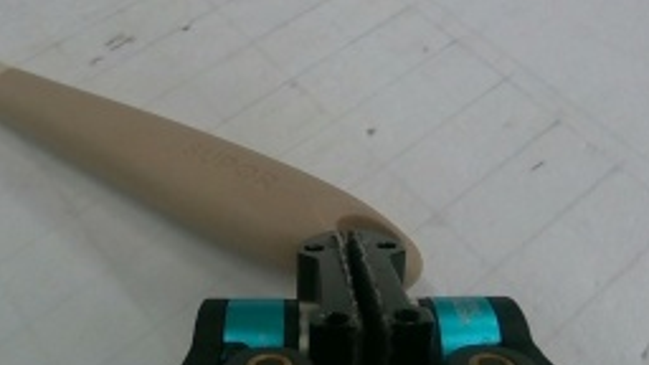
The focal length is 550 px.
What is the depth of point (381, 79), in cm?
16.0
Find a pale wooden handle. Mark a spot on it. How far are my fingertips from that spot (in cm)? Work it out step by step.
Where the fingertips would meet: pixel (332, 290), depth ≈ 11.2 cm
Pale wooden handle: pixel (231, 191), depth ≈ 11.7 cm
Ahead = object depth - fingertip depth = 11.7 - 11.2 = 0.5 cm
Right of the fingertips ≈ -2.1 cm
Down from the fingertips ≈ -2.1 cm
Straight-line distance = √(ahead² + right² + down²) = √(0.5² + (-2.1)² + (-2.1)²) = 3.0 cm
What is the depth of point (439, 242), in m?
0.14
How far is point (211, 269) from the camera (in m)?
0.13
